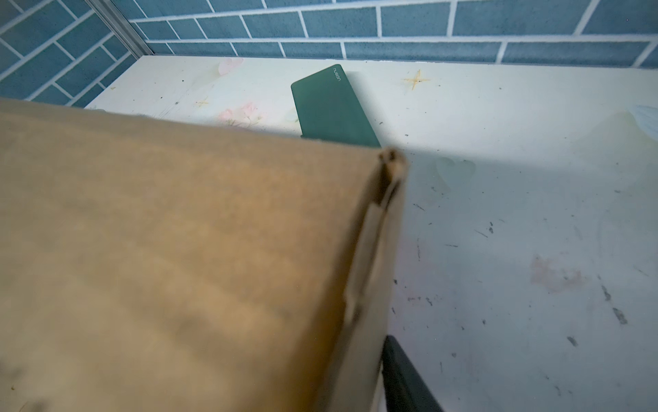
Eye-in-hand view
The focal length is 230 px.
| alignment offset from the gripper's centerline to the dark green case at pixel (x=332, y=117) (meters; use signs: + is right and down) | (0.001, -0.063) |
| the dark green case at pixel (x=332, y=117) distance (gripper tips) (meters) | 0.216 |
